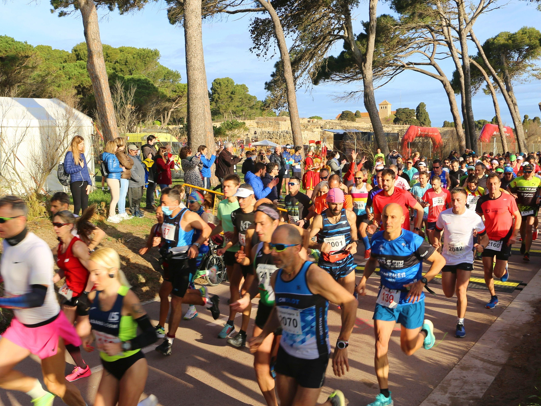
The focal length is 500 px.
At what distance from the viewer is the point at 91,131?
1580 centimetres

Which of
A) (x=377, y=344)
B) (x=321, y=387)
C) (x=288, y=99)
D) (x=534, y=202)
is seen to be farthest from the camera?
(x=288, y=99)

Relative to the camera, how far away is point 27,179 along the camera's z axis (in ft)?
41.2

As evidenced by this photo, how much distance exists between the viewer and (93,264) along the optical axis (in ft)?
11.1

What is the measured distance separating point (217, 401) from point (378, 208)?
13.8 ft

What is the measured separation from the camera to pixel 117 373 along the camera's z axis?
11.2 feet

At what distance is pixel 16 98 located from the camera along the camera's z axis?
14348 millimetres

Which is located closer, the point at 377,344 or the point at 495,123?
the point at 377,344

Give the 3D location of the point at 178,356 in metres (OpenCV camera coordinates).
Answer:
(-1.07, 1.78, 5.75)

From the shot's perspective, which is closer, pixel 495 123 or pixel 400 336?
pixel 400 336

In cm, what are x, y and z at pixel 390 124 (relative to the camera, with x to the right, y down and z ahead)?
(1460, -962, 6349)

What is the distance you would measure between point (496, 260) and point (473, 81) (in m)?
33.8

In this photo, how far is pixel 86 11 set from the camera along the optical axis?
14.1 metres

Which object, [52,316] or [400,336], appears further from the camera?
[400,336]

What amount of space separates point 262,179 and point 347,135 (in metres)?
24.9

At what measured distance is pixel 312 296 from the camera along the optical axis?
11.5 feet

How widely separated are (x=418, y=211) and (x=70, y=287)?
4.90 metres

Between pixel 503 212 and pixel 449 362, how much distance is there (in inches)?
111

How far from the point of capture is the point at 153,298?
8.21 m

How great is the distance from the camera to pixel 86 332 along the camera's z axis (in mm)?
3684

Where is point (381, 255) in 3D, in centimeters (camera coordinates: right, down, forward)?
(106, 50, 489)

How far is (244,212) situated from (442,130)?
147ft

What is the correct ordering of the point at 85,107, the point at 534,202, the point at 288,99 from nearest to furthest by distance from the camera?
the point at 534,202 < the point at 288,99 < the point at 85,107
